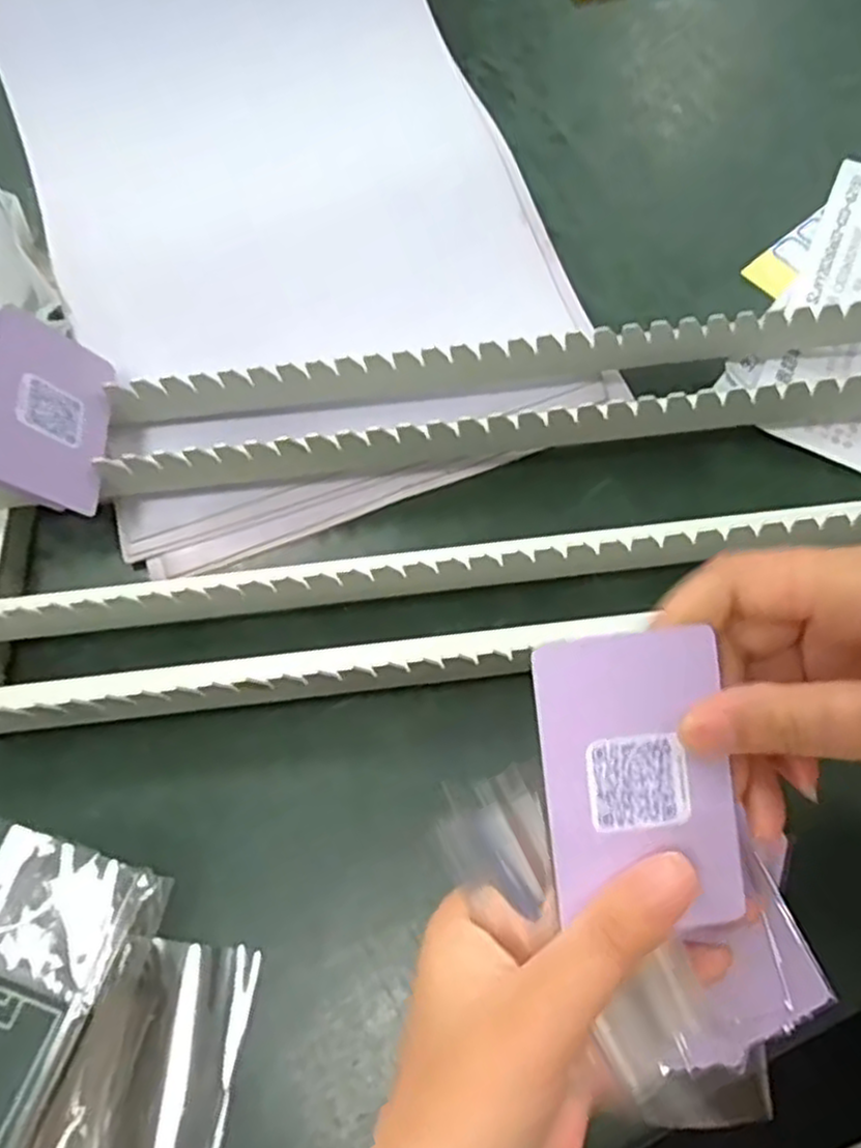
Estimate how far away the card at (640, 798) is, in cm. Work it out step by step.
Endpoints: (646, 630), (680, 932)
Real size: about 8.8 cm
Apparent size = sqrt((680 - 646)^2 + (932 - 630)^2) = 304 px
Focal length: about 770 px
Distance = focal length * real size / apparent size = 770 * 8.8 / 304 = 22.3 cm
